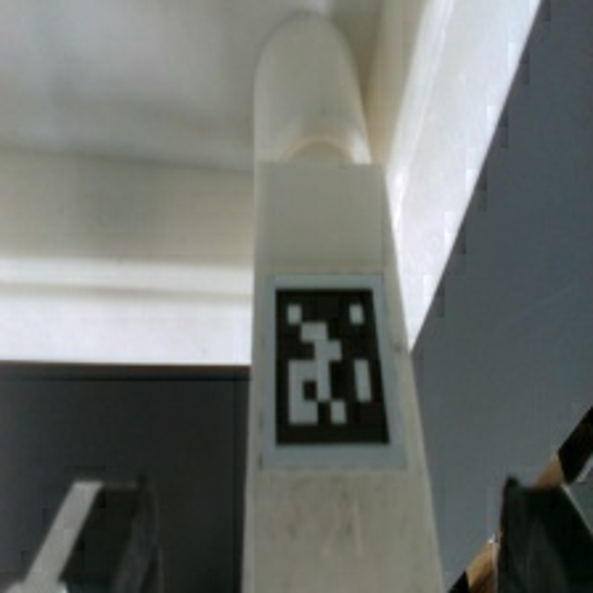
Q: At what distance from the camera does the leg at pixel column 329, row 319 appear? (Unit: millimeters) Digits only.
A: 84
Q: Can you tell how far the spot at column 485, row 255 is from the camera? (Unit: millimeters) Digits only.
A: 179
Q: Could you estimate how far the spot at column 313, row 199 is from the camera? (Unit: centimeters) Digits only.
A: 9.6
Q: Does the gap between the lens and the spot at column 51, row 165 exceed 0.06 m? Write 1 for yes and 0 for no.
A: 1
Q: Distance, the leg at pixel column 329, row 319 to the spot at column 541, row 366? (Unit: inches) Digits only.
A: 7.4
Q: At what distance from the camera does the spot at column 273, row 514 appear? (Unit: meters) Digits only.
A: 0.069
